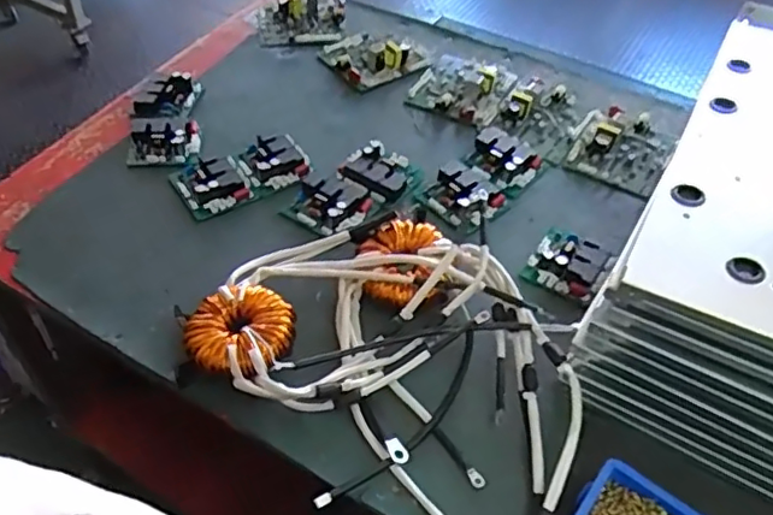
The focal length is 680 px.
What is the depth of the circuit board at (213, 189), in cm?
90.3
